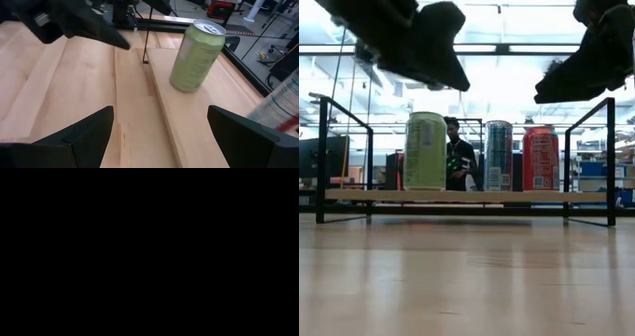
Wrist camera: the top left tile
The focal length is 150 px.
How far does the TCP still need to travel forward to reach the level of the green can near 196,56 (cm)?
Something like 14.3 centimeters.
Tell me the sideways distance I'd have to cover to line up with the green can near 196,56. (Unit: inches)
Estimate: 2.6 inches to the right.
